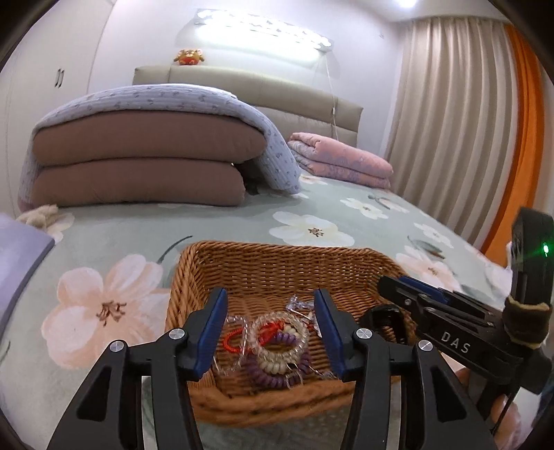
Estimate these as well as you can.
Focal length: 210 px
Who's farther from the camera here, the brown wicker basket @ (277, 258) or pixel (378, 231)? Answer: Pixel (378, 231).
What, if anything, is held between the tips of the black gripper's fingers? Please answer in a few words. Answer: Nothing; it is empty.
Measure how far pixel (152, 79) and pixel (275, 192) are from each other. Answer: 52.2 inches.
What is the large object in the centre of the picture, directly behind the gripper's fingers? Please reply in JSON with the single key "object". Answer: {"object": "brown woven basket"}
At what distance from the camera does pixel (152, 79) appear? Answer: 40.1 inches.
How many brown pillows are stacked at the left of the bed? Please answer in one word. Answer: Two
Of the two, the point @ (339, 159) and pixel (294, 137), which one is farther back? Answer: Pixel (294, 137).
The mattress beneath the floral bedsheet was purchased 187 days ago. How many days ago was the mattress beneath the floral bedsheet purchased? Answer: The mattress was purchased 187 days ago.
